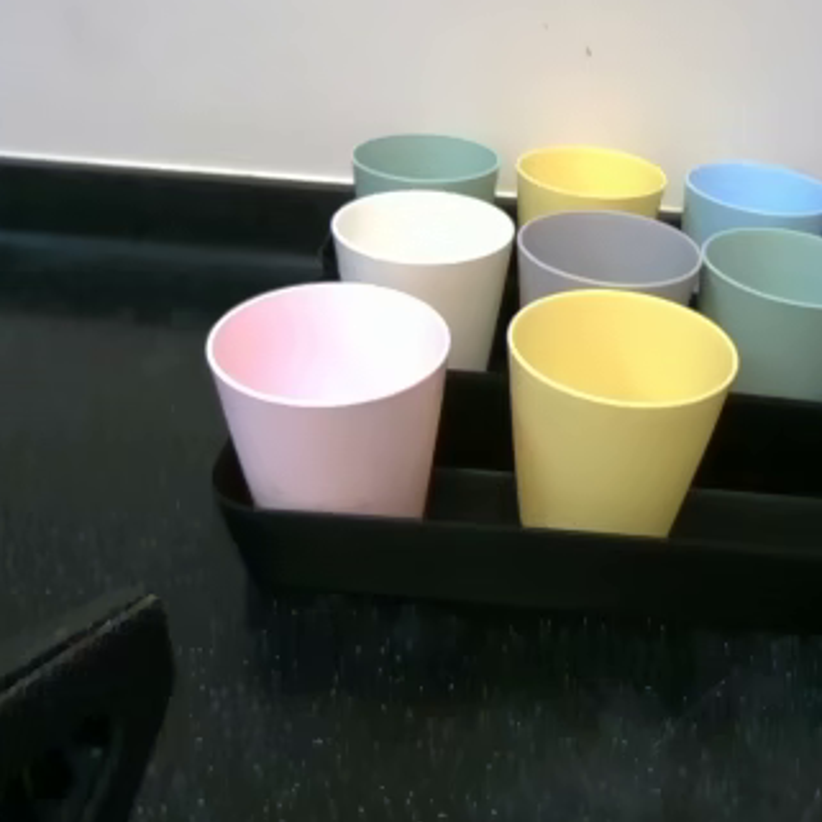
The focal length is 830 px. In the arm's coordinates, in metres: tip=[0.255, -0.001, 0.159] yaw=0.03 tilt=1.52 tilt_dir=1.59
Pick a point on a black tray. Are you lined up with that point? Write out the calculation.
Black tray: at (615, 567)
Where the gripper would land, going straight down: below the image
Gap right in the image ≈ 0.031 m
Gap up in the image ≈ 0.148 m
Image right, in the arm's axes = (cos(yaw), sin(yaw)) = (cos(0.03), sin(0.03)) = (1.000, 0.030)
Image up, in the arm's axes = (-sin(yaw), cos(yaw)) = (-0.030, 1.000)
Move = gap right * image right + gap up * image up = 0.031 * (1.000, 0.030) + 0.148 * (-0.030, 1.000) = (0.027, 0.149) m
New position = tip + move = (0.255, -0.001) + (0.027, 0.149) = (0.282, 0.148) m
Distance to move = sqrt(0.027^2 + 0.149^2) = 0.151 m
Lined up (within 0.02 m)? 0.151 >= 0.02, so no
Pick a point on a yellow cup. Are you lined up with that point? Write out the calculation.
Yellow cup: at (620, 413)
Where the gripper would land, going straight down: below the image
Gap right in the image ≈ 0.026 m
Gap up in the image ≈ 0.151 m
Image right, in the arm's axes = (cos(yaw), sin(yaw)) = (cos(0.03), sin(0.03)) = (1.000, 0.030)
Image up, in the arm's axes = (-sin(yaw), cos(yaw)) = (-0.030, 1.000)
Move = gap right * image right + gap up * image up = 0.026 * (1.000, 0.030) + 0.151 * (-0.030, 1.000) = (0.021, 0.152) m
New position = tip + move = (0.255, -0.001) + (0.021, 0.152) = (0.276, 0.151) m
Distance to move = sqrt(0.021^2 + 0.152^2) = 0.153 m
Lined up (within 0.02 m)? 0.153 >= 0.02, so no
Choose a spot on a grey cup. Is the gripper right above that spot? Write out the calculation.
Grey cup: at (608, 257)
Where the gripper would land, going straight down: below the image
Gap right in the image ≈ 0.027 m
Gap up in the image ≈ 0.297 m
Image right, in the arm's axes = (cos(yaw), sin(yaw)) = (cos(0.03), sin(0.03)) = (1.000, 0.030)
Image up, in the arm's axes = (-sin(yaw), cos(yaw)) = (-0.030, 1.000)
Move = gap right * image right + gap up * image up = 0.027 * (1.000, 0.030) + 0.297 * (-0.030, 1.000) = (0.018, 0.298) m
New position = tip + move = (0.255, -0.001) + (0.018, 0.298) = (0.273, 0.297) m
Distance to move = sqrt(0.018^2 + 0.298^2) = 0.299 m
Lined up (within 0.02 m)? 0.299 >= 0.02, so no
